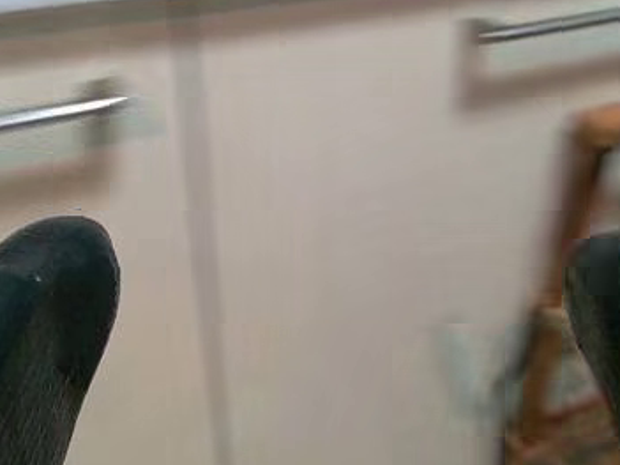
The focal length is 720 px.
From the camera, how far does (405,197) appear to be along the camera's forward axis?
49.9 cm

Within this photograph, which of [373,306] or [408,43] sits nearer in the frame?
[408,43]

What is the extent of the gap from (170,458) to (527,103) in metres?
0.36

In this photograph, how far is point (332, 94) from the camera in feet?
1.42

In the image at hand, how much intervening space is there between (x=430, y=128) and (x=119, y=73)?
8.23 inches

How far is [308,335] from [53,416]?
0.46 metres

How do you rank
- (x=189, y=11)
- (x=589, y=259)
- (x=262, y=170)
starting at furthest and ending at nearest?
(x=262, y=170) → (x=189, y=11) → (x=589, y=259)

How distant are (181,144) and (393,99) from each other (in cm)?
13.8

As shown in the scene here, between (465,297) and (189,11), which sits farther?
(465,297)

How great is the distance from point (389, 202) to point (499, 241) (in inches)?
4.56

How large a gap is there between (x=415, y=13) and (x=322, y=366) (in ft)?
0.90

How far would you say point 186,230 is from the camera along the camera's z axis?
44.1 cm

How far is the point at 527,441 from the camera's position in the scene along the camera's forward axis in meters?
0.74

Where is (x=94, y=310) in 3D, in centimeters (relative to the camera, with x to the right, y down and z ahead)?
(-2.8, 1.0, 9.2)

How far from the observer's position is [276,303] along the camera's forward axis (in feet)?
1.65

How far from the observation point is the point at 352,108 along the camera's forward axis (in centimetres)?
44.4

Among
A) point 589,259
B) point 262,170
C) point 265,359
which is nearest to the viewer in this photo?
point 589,259

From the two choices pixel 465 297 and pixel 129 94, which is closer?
pixel 129 94

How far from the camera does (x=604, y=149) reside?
1.747ft

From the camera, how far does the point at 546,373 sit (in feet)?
2.20

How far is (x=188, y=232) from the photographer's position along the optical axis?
0.44m

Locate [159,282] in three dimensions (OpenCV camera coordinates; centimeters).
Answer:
(-9.5, 3.1, 45.3)

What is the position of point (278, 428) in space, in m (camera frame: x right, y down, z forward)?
(-0.026, 0.154, 0.576)
